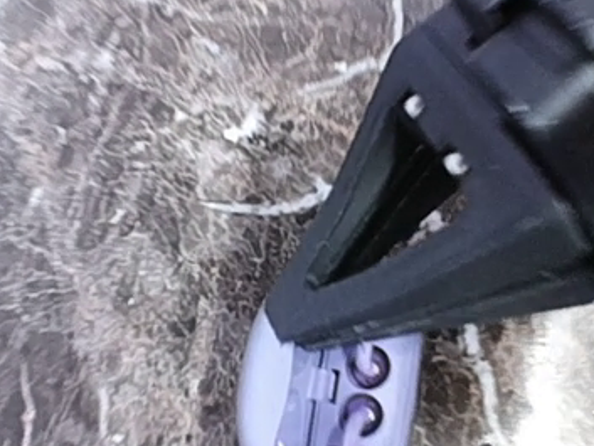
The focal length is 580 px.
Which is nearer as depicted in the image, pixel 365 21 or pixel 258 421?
pixel 258 421

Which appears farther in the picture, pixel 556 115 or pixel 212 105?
pixel 212 105

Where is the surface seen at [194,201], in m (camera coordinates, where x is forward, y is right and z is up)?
(0.222, -0.040, 0.008)

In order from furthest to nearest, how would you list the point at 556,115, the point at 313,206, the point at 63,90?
the point at 63,90
the point at 313,206
the point at 556,115

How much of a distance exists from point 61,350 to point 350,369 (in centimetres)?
11.4

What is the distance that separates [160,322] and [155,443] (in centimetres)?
4.4

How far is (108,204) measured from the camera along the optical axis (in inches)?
8.84

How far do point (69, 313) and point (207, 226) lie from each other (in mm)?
64

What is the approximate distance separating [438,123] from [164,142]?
0.469ft

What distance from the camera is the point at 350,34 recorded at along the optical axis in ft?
0.803

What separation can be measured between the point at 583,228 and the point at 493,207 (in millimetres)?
17

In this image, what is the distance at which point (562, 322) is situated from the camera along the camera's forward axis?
7.67 inches

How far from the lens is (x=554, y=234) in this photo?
0.308 ft

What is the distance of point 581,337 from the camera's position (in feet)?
0.632

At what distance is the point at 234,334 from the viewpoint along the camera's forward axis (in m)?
0.204

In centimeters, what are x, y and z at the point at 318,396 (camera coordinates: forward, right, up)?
(15.8, 0.6, -4.9)

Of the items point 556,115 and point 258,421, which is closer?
point 556,115

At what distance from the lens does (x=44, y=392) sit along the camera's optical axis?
20.0cm

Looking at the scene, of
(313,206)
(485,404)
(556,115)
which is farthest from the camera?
(313,206)

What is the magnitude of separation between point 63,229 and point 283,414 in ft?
0.416

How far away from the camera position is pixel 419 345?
0.159 m

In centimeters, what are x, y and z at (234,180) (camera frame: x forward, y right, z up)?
(22.4, -2.4, 1.6)

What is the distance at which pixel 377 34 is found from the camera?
0.244 metres
